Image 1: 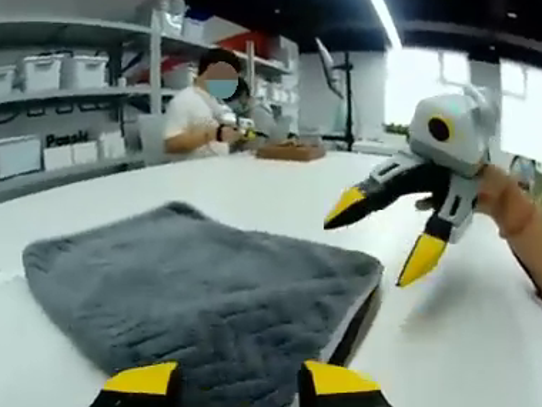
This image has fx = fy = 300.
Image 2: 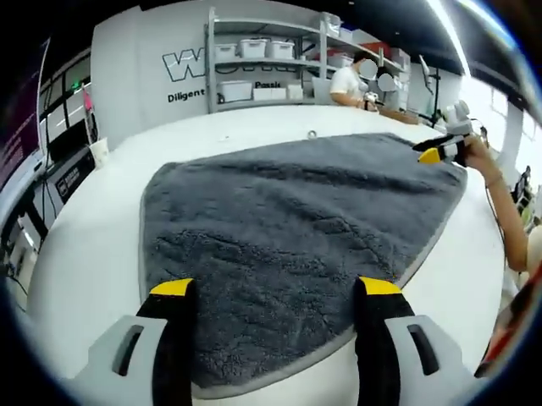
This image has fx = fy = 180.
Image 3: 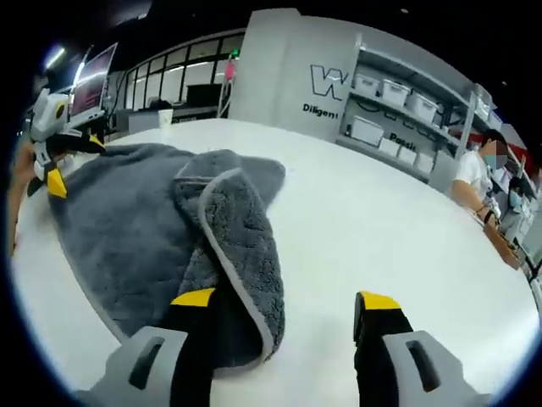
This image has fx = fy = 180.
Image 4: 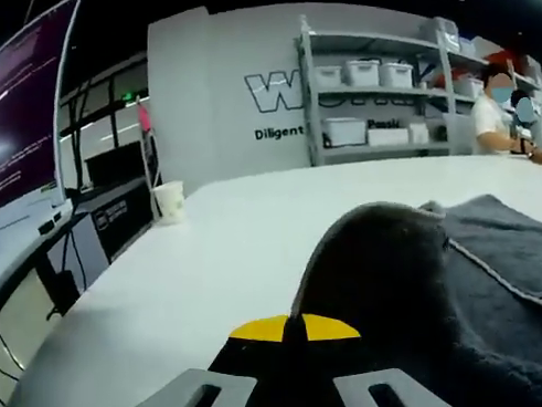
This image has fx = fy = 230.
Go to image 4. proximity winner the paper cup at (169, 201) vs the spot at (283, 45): The paper cup at (169, 201)
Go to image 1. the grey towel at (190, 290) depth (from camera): 9.5 inches
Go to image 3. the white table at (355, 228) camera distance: 9.3 inches
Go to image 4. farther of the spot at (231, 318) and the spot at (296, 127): The spot at (296, 127)
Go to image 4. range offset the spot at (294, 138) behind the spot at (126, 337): 93.2 inches
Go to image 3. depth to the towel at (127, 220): 6.0 inches
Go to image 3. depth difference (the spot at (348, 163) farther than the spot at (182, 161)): 9.4 inches
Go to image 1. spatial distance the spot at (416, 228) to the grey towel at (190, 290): 14.7 inches
